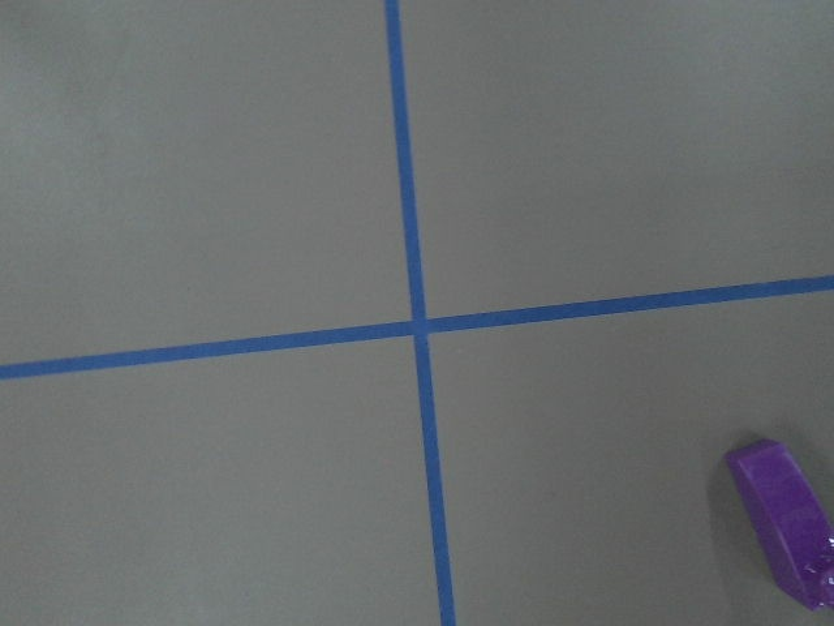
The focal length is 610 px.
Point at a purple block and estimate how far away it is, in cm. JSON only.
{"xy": [789, 518], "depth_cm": 36.6}
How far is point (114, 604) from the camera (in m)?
0.41
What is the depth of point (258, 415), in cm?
41.8
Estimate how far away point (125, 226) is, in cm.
42.8
